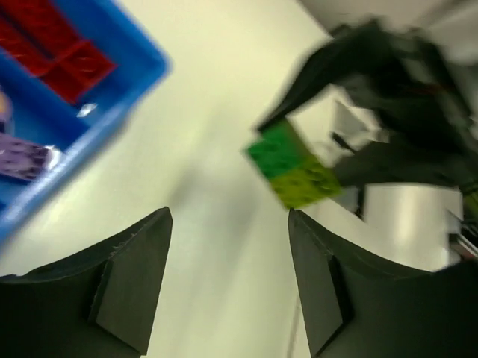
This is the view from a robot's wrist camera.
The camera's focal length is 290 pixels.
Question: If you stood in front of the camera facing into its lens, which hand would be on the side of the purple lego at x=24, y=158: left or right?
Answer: Right.

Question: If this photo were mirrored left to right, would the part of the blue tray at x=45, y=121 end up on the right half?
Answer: Yes.

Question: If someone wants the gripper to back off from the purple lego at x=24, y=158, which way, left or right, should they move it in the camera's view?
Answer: Right.

